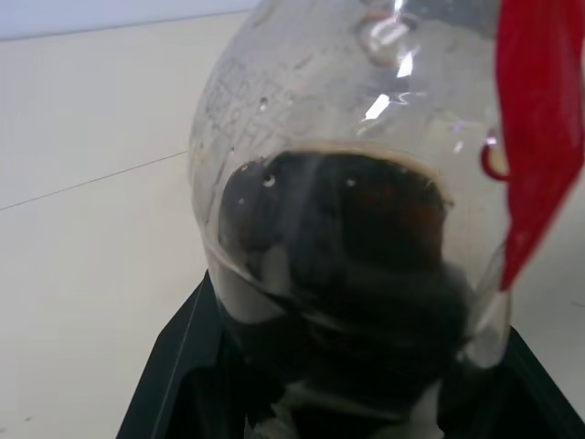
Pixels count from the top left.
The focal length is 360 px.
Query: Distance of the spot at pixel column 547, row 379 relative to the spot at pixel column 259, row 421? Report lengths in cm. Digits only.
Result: 6
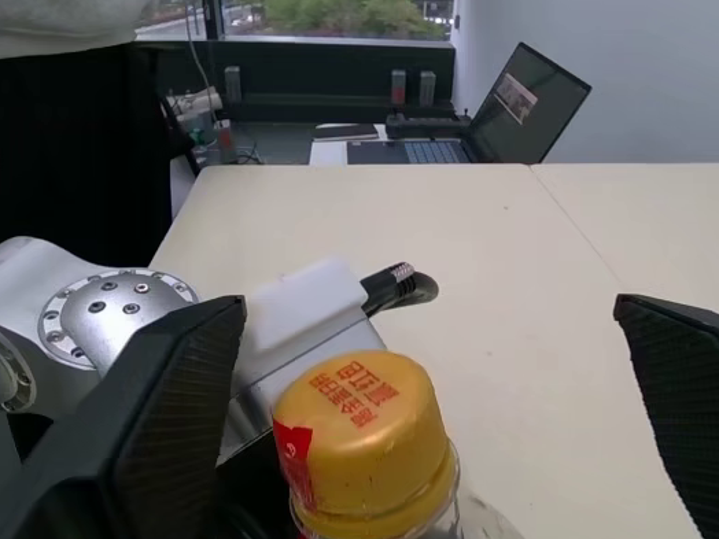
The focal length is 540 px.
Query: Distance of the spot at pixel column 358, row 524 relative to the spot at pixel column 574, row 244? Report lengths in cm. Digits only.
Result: 45
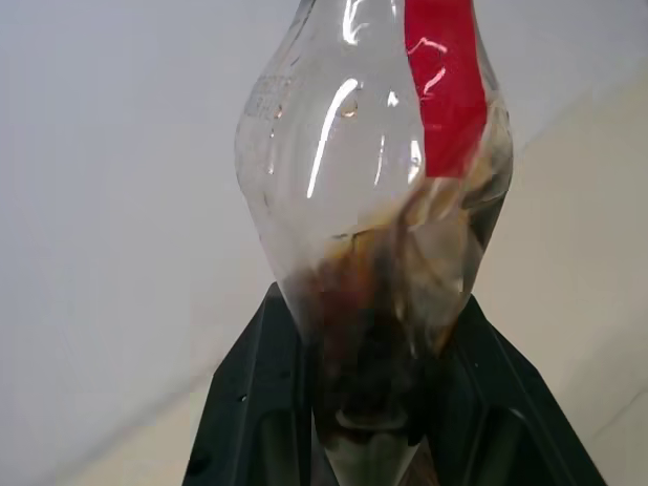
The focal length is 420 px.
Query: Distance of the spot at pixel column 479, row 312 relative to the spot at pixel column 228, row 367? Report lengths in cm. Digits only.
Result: 5
